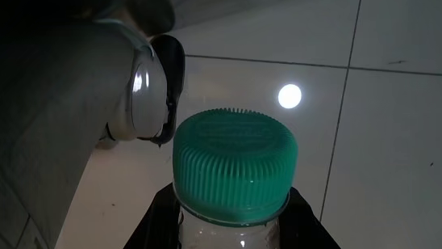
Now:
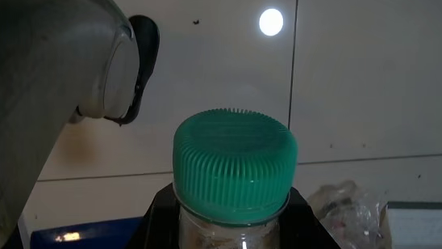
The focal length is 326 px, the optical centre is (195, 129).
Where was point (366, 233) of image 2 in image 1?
out of view
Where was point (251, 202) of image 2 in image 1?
on the gripper
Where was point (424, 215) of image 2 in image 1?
out of view
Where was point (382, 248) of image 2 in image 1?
out of view
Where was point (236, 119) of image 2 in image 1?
on the gripper
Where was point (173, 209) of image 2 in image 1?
on the gripper
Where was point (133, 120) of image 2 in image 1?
hidden
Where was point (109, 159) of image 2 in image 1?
hidden
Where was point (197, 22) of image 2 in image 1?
hidden
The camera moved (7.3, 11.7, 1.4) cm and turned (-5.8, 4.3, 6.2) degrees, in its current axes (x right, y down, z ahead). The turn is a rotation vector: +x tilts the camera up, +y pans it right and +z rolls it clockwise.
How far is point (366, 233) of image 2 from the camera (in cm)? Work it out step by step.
Same point in image 1: out of view, so can't triangulate
Depth by eye ≈ 70.0 cm
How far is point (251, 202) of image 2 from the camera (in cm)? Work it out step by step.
Same point in image 1: it moves with the camera, so can't triangulate
Depth by eye ≈ 6.7 cm
